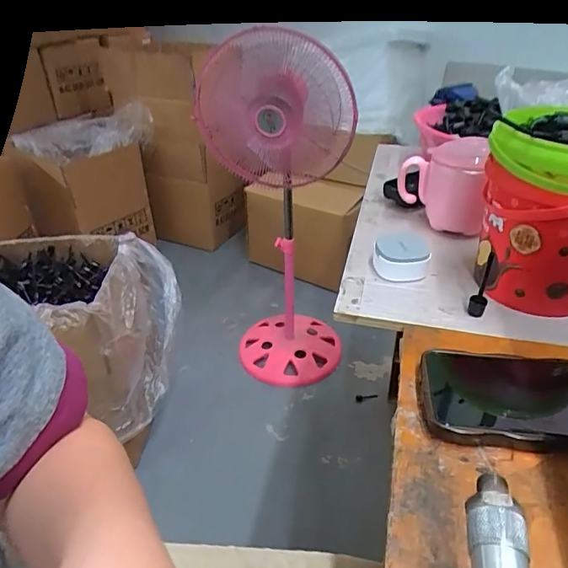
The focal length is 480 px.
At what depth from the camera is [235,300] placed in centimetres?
177.9

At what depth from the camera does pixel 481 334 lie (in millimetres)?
409

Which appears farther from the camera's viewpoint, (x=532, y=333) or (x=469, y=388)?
(x=469, y=388)

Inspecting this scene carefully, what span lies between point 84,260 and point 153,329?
0.241m

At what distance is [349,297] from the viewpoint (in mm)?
452

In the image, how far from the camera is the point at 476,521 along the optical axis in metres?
0.203

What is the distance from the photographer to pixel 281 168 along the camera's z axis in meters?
1.096

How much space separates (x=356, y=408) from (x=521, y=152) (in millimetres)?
975

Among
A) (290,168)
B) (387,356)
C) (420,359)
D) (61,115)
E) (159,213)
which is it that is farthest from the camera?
(61,115)

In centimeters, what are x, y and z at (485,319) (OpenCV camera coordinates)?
(18.0, 3.2, 42.4)

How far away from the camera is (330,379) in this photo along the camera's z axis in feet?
4.342

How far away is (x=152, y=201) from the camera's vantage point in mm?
1908

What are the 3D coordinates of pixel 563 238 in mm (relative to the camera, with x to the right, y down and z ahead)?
(223, -36, 379)

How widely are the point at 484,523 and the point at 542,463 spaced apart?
0.129 m

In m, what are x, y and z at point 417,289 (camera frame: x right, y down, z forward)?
(0.133, 0.005, 0.473)

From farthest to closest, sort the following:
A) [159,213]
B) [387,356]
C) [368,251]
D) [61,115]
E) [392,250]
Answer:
1. [61,115]
2. [159,213]
3. [387,356]
4. [368,251]
5. [392,250]

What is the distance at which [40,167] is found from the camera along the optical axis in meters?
1.699

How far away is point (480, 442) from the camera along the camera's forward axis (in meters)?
0.311

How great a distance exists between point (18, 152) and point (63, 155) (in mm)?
152

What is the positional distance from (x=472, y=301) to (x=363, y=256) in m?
0.137

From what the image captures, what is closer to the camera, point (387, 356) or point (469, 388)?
point (469, 388)

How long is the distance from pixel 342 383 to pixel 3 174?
4.475 ft
